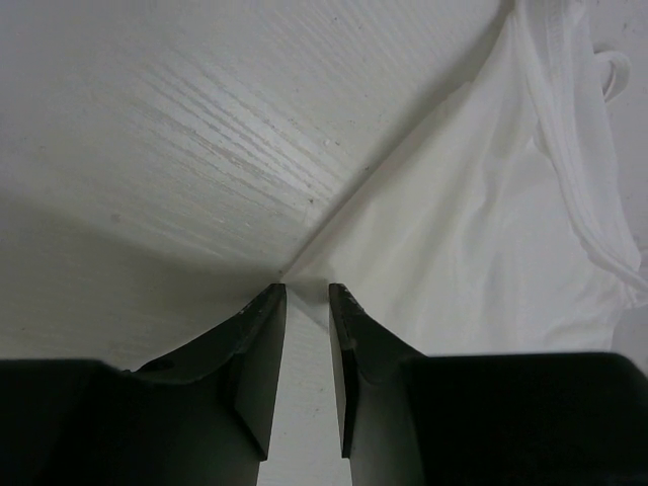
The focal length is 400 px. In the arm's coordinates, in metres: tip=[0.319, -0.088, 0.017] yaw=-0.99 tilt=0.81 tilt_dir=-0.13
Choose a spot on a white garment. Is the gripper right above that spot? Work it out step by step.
White garment: pixel (484, 242)
Where the gripper would land: (292, 285)
Offset right in the image ≈ 0.123 m
Offset up in the image ≈ -0.003 m
Image right, in the arm's axes = (cos(yaw), sin(yaw)) = (cos(-0.99), sin(-0.99)) = (0.549, -0.836)
Image up, in the arm's axes = (-sin(yaw), cos(yaw)) = (0.836, 0.549)
Move = offset right × image right + offset up × image up = 0.123 × (0.549, -0.836) + (-0.003) × (0.836, 0.549) = (0.065, -0.104) m
Target = tip + move = (0.319, -0.088) + (0.065, -0.104) = (0.384, -0.192) m
Distance to move = √(0.065² + (-0.104)²) = 0.123 m
Lined up (within 0.02 m)? 0.123 ≥ 0.02, so no
